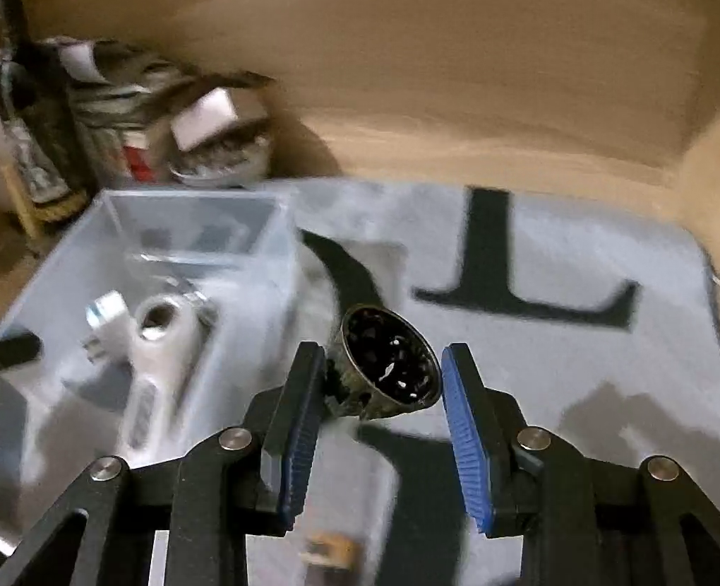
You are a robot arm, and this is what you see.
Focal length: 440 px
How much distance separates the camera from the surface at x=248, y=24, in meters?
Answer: around 0.367 m
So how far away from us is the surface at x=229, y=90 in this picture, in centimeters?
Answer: around 36.4 cm
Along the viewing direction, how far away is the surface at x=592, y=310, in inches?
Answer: around 11.3 in
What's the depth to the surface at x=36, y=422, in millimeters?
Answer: around 238 mm
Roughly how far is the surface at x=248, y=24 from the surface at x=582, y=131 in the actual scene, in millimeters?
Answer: around 349 mm
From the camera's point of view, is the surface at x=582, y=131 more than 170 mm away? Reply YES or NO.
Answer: YES
